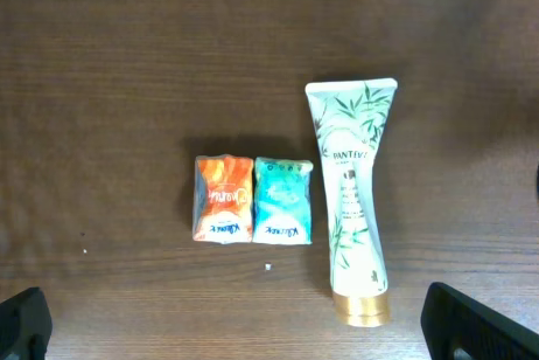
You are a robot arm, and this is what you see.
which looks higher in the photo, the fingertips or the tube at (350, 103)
the tube at (350, 103)
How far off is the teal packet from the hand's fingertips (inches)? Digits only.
9.2
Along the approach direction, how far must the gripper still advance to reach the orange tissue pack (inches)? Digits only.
8.6
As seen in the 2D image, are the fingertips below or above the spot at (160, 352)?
above
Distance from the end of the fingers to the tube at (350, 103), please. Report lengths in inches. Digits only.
10.4
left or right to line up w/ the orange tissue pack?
left
